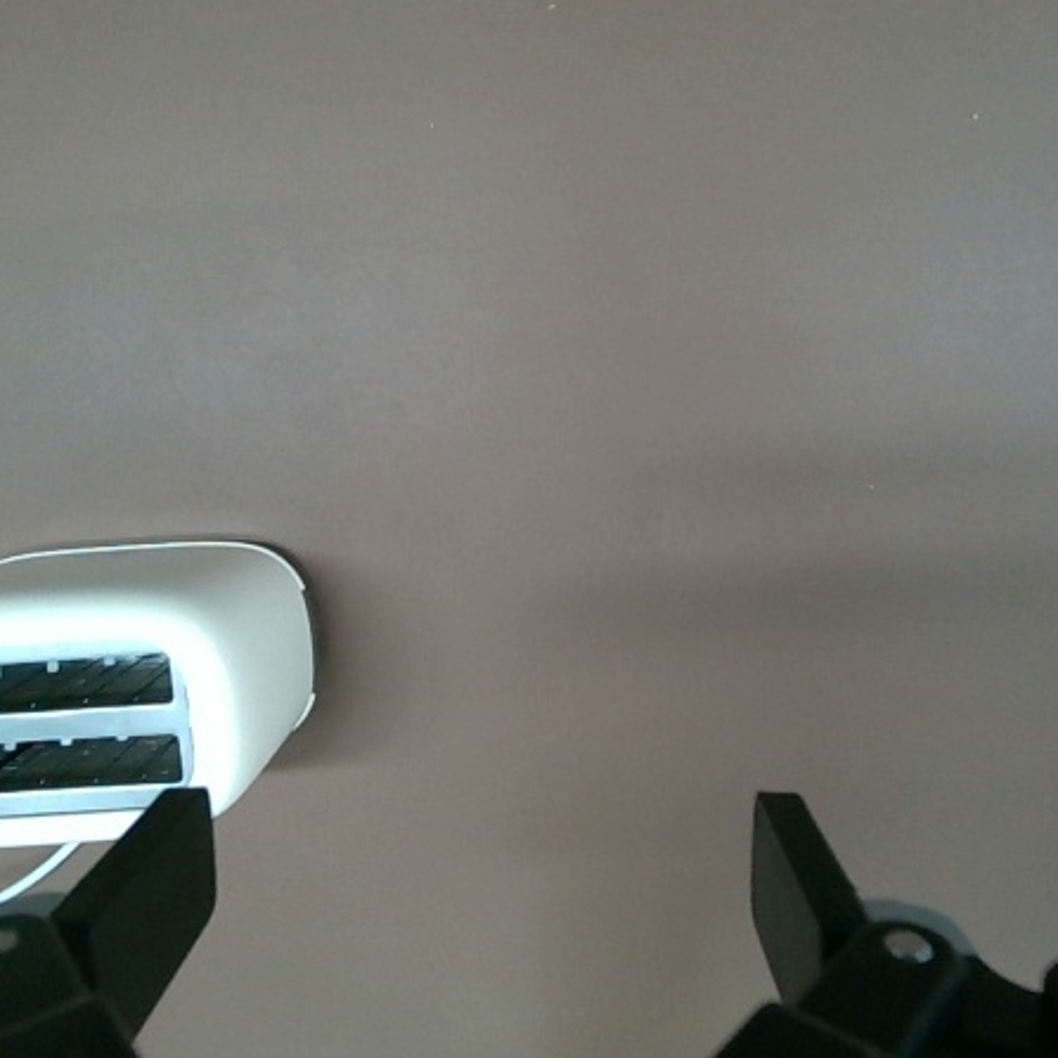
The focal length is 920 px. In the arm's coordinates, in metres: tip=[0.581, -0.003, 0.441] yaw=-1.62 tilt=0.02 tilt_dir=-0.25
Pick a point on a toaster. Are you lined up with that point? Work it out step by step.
Toaster: at (62, 692)
Going straight down, the gripper lands at: (523, 546)
Gap right in the image ≈ -0.239 m
Gap up in the image ≈ -0.056 m
Image right, in the arm's axes = (cos(yaw), sin(yaw)) = (cos(-1.62), sin(-1.62)) = (-0.049, -0.999)
Image up, in the arm's axes = (-sin(yaw), cos(yaw)) = (0.999, -0.049)
Move = gap right × image right + gap up × image up = -0.239 × (-0.049, -0.999) + (-0.056) × (0.999, -0.049) = (-0.044, 0.242) m
Goal = tip + move = (0.581, -0.003) + (-0.044, 0.242) = (0.537, 0.239) m
Distance to move = √((-0.044)² + 0.242²) = 0.246 m
Lined up (within 0.02 m)? 0.246 ≥ 0.02, so no
